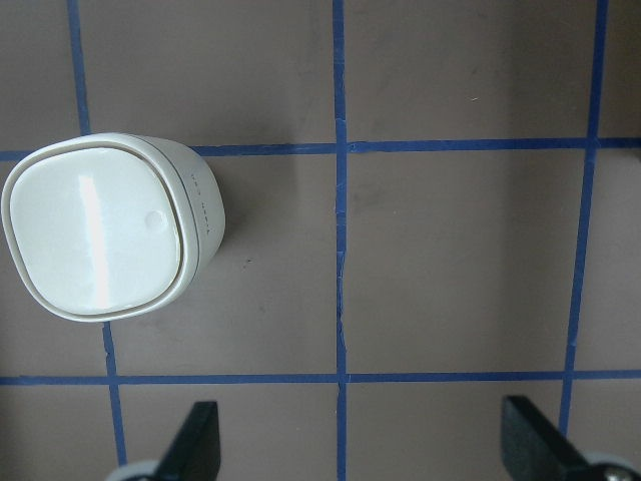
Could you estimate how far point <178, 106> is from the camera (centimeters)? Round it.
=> 43 centimeters
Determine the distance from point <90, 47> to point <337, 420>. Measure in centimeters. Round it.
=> 44 centimeters
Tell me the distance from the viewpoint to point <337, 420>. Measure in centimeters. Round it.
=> 50 centimeters
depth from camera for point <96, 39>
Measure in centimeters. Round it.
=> 42 centimeters
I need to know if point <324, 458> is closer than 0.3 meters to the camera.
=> no
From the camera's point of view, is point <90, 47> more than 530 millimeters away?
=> no
